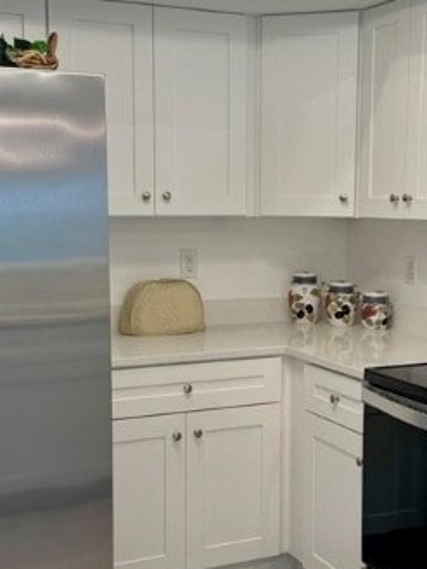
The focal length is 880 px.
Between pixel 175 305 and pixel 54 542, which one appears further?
pixel 175 305

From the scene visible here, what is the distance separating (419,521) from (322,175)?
1469mm

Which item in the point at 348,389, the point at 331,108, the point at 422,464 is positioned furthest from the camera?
the point at 331,108

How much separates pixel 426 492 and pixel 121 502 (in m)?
1.10

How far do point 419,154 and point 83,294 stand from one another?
4.15 feet

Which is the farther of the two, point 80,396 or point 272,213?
point 272,213

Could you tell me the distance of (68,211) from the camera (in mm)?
2522

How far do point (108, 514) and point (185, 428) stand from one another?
1.60 ft

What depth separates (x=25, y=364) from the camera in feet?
8.22

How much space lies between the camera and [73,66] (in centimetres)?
317

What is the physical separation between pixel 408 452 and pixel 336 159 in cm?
132

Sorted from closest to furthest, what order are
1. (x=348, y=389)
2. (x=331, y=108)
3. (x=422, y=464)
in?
(x=422, y=464) → (x=348, y=389) → (x=331, y=108)

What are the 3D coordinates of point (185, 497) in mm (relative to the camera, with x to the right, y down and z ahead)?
(-95, 745, 3093)

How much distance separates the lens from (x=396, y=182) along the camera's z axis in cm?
313

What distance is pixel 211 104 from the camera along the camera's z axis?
340 cm

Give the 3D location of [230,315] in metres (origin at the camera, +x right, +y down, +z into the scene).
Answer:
(0.08, 0.13, 3.73)

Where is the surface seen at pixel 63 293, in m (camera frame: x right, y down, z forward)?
(-0.42, 0.02, 2.53)

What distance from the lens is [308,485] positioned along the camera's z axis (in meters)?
3.10

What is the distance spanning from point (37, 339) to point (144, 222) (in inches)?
46.3

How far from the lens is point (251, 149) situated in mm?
3477

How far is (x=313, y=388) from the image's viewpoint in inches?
120

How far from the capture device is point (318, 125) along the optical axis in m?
3.40

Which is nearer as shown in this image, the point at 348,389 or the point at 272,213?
the point at 348,389
